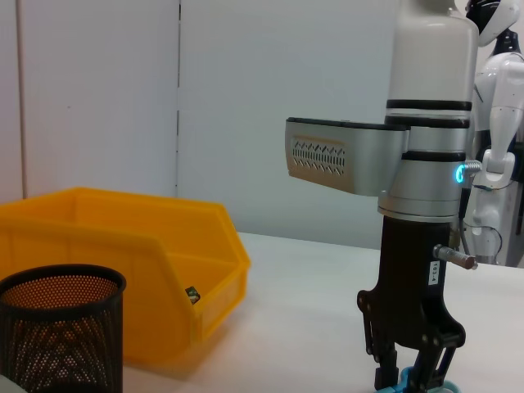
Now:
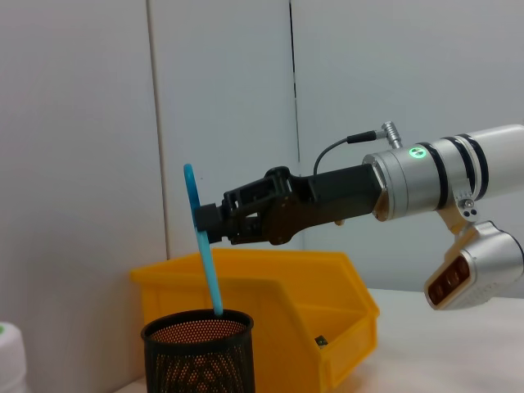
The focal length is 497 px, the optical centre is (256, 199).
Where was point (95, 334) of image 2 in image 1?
out of view
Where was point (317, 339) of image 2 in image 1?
[188, 290]
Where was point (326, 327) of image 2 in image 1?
[197, 277]
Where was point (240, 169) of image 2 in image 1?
[113, 100]
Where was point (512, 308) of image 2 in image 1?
[364, 256]
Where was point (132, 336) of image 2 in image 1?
out of view
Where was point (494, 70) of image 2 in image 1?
[376, 29]
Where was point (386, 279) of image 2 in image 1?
[254, 223]
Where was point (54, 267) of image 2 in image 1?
out of view
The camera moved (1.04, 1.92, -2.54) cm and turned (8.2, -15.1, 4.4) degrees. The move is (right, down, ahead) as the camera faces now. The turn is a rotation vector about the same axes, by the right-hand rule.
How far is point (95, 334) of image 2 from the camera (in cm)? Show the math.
Same point in image 1: out of view, so can't triangulate
Depth by eye ≈ 49.9 cm
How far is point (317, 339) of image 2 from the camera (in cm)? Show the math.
Same point in image 1: (188, 290)
Lens distortion: small
Without the rotation = (188, 290) rotated by (-8.2, 15.1, -4.4) degrees = (330, 367)
Disparity in y = 367 − 339 = 28 px
Pixels from centre = 367 − 199 = 168 px
Depth = (focal length × move down − pixels from centre × move ahead) / disparity = (497 × 1.92 − 168 × (-2.54)) / 28 = (954.24 − (-426.72)) / 28 = 1380.96 / 28 = 49.3 cm
